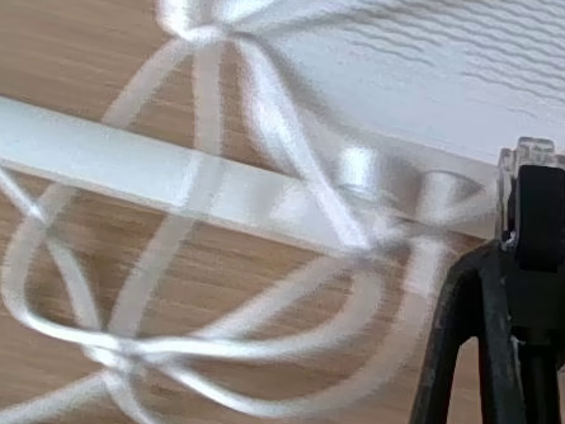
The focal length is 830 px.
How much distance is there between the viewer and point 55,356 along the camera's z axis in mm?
216

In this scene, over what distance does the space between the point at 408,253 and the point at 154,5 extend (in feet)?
0.367

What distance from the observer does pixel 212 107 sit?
0.801 ft

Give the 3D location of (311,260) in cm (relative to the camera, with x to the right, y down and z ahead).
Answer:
(0.8, 1.3, 22.3)

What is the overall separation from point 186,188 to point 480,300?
132 millimetres

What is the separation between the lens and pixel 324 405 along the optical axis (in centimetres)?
20.7

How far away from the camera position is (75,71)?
254mm

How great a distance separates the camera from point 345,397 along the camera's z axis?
0.681ft

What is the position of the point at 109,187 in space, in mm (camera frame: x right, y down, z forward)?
(-44, -6, 235)

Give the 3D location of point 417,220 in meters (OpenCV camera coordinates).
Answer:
(0.033, 0.002, 0.203)

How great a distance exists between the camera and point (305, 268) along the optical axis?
0.222m

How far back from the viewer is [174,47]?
25.3cm

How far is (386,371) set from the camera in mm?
210

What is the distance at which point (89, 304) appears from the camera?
221 mm
